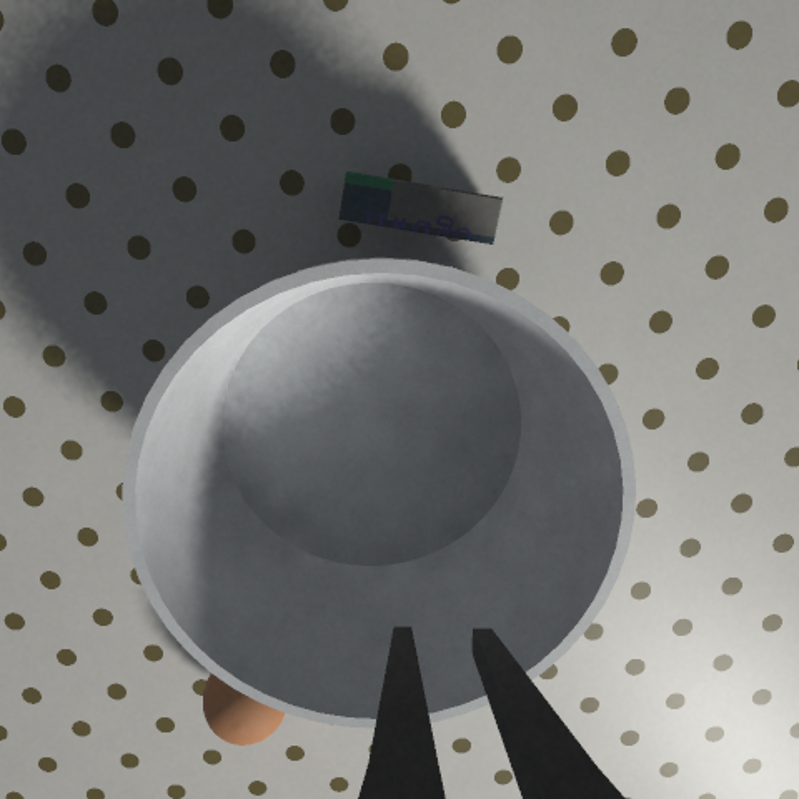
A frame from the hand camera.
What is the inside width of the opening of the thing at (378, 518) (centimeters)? 16.8
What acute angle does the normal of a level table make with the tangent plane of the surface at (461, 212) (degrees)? 90
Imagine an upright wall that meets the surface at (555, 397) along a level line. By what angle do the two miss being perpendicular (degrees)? 81
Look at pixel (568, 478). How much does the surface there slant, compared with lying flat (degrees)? 81
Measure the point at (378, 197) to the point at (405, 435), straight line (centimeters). 11.5
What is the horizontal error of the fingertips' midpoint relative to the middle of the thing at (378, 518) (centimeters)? 1.5
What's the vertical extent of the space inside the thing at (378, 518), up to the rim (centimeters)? 8.9
